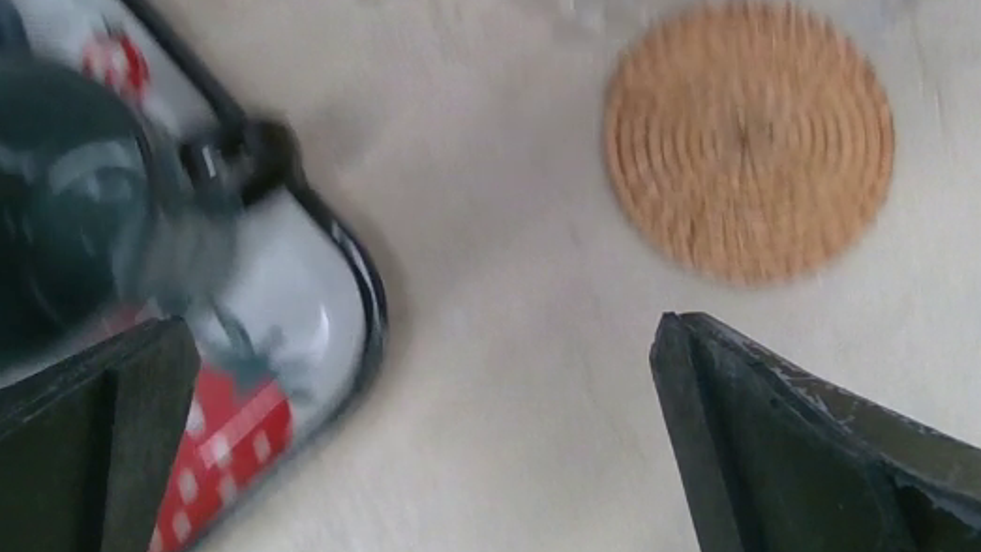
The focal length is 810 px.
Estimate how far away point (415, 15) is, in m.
0.315
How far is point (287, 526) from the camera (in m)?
0.285
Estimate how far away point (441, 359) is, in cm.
29.3
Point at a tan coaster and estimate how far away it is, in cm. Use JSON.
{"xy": [747, 104], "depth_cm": 30.1}
